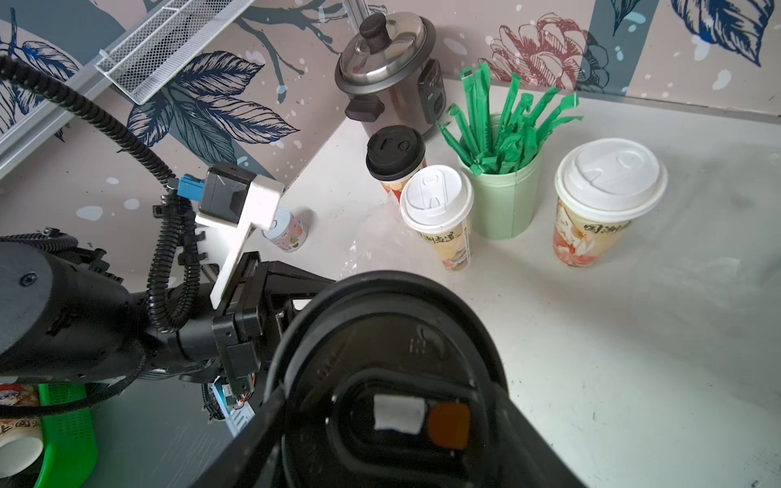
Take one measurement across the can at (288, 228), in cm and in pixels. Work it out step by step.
Actual size ≈ 7.2 cm
Edge pixels: (276, 245), (298, 217)
Size in pixels = √((298 - 276)² + (245 - 217)²) = 36 px
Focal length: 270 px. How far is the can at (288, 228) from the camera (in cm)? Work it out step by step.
Depth = focal length · actual size / size in pixels = 270 · 7.2 / 36 = 54.0 cm
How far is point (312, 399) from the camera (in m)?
0.083
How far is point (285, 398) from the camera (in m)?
0.086
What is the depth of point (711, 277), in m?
0.343
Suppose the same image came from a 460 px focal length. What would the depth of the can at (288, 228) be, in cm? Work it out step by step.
Depth = focal length · actual size / size in pixels = 460 · 7.2 / 36 = 92.0 cm
